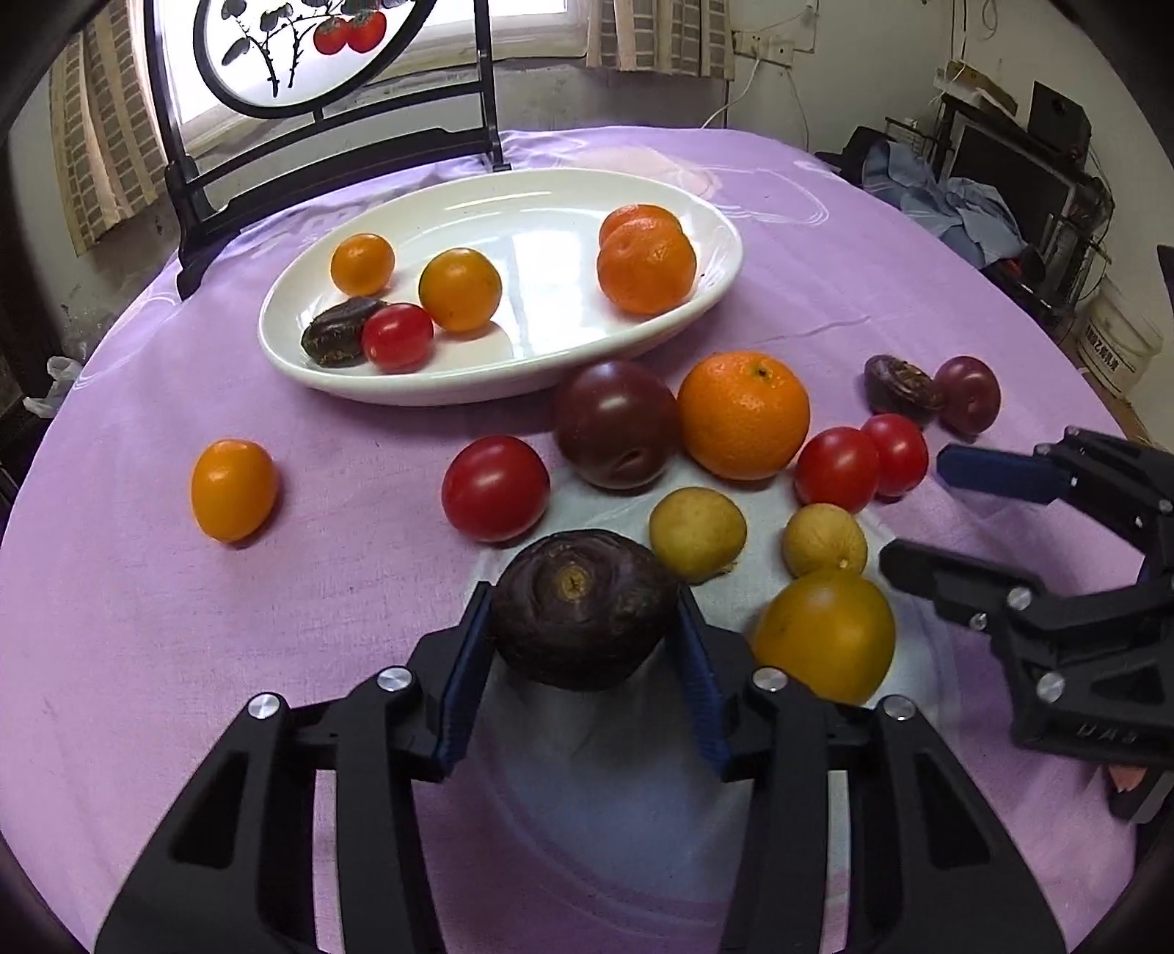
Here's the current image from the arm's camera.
> After swapping the positions of the yellow-orange fruit at x=826, y=636 and the plum in an editor, which side of the plum is the yellow-orange fruit at x=826, y=636 on, right or left?
left
> If the image were rotated 180 degrees, which side of the plum would the yellow-orange fruit at x=826, y=636 be on, left or right?
left
> Which of the plum or the yellow-orange fruit at x=826, y=636 could a straight wire from the camera reach only using the longer length?
the plum
> Seen through the front of a slide of this image, which side holds the small orange fruit at x=232, y=487, right or left?
left
